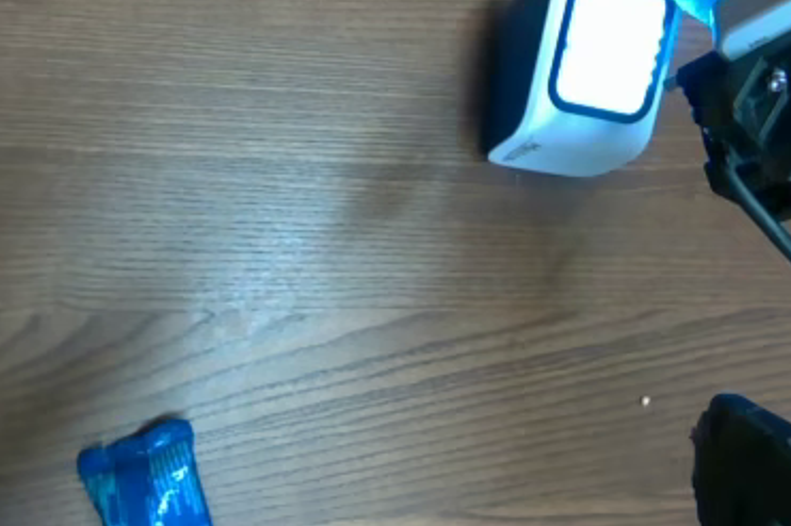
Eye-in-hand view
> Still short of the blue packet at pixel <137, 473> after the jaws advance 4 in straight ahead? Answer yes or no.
Yes
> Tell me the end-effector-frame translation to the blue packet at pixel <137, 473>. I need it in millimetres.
Left by 96 mm / down by 215 mm / forward by 182 mm
